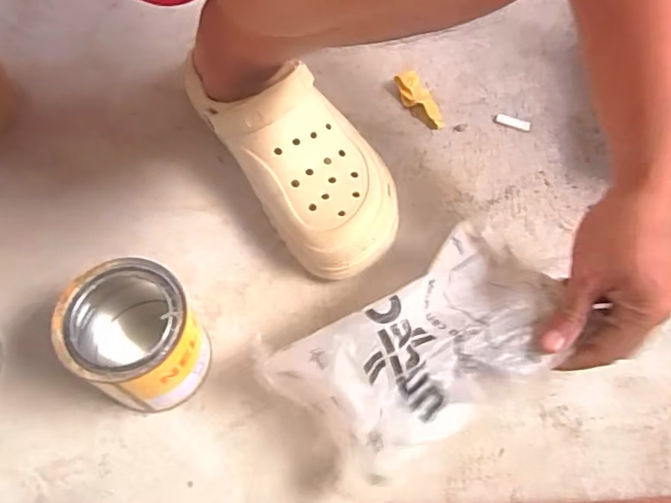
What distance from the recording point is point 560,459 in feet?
1.358

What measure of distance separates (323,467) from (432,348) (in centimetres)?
12.4

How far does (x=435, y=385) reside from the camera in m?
0.381

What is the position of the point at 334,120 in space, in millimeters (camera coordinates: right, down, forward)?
(-1, -115, 478)

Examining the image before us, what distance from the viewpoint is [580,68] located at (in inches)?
23.07

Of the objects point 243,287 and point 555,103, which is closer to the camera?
point 243,287

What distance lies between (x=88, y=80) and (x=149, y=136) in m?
0.110

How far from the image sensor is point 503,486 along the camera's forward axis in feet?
1.327

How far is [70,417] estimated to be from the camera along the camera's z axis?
1.373 ft

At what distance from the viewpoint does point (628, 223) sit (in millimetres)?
343

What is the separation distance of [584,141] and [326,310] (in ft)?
1.040

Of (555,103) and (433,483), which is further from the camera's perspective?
(555,103)

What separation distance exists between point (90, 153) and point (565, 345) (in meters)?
0.456

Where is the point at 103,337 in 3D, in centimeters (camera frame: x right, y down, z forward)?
(-18.0, 6.7, 42.4)

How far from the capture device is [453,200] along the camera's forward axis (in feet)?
1.692

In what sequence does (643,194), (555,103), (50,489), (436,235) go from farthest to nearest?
(555,103)
(436,235)
(50,489)
(643,194)

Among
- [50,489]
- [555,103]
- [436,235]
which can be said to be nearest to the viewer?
[50,489]

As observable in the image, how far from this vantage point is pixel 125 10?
61.1 centimetres

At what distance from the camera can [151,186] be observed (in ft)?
1.681

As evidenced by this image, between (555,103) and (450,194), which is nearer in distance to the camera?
(450,194)

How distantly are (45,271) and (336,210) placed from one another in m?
0.261

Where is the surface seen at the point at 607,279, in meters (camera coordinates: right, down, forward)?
(0.177, 0.018, 0.354)

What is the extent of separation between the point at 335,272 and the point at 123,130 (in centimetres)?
27.1
